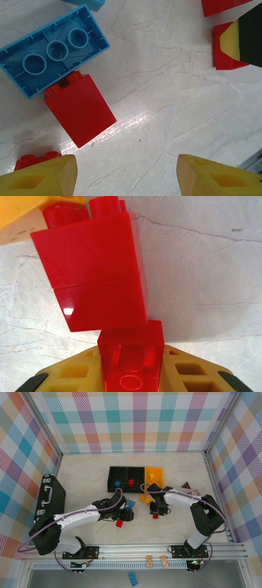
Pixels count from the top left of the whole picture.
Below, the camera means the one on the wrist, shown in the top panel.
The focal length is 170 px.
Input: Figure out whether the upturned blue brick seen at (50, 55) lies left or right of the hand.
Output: left
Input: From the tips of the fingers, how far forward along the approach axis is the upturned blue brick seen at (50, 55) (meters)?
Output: 0.040m
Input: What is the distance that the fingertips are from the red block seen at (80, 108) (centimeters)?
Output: 4.5cm
